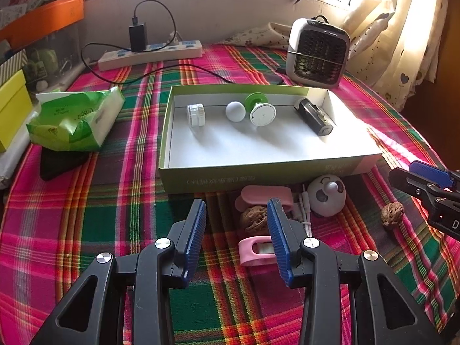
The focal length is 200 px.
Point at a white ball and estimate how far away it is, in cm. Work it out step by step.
Location: (235, 111)
Edge pixels: (235, 101), (235, 122)
Apparent size = 122 − 101 = 21 px
Physical size ≈ 2.6 cm
Depth = focal length × physical size ÷ apparent size = 200 × 2.6 ÷ 21 = 24.8 cm
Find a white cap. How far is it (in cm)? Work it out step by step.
Location: (195, 111)
Edge pixels: (194, 104), (197, 126)
Apparent size = √((197 − 194)² + (126 − 104)²) = 22 px
Physical size ≈ 2.6 cm
Depth = focal length × physical size ÷ apparent size = 200 × 2.6 ÷ 22 = 23.6 cm
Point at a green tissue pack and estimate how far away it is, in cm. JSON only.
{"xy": [71, 121], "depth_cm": 17.2}
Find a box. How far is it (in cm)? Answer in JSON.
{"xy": [222, 155], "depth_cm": 21.5}
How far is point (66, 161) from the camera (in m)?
0.175
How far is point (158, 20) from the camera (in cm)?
46.7
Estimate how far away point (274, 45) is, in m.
0.535
